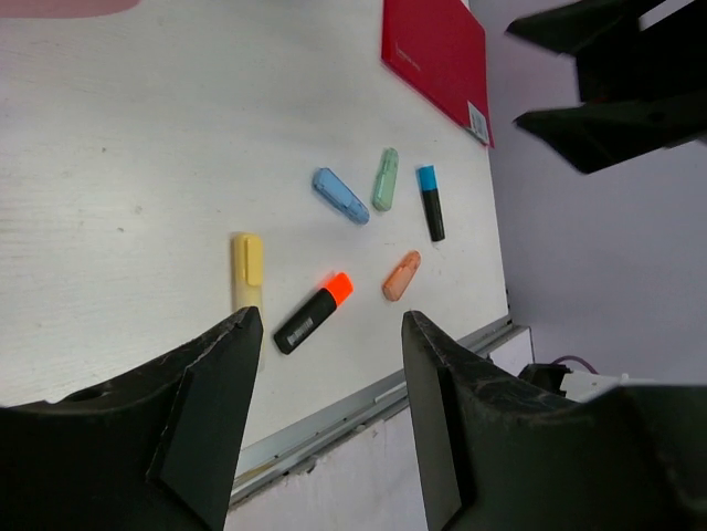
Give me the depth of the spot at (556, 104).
76.5 centimetres
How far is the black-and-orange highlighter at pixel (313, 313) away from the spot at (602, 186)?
60.5 centimetres
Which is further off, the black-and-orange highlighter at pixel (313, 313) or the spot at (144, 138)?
The black-and-orange highlighter at pixel (313, 313)
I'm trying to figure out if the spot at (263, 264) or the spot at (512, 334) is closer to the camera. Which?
The spot at (263, 264)
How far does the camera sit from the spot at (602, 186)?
74.1 centimetres
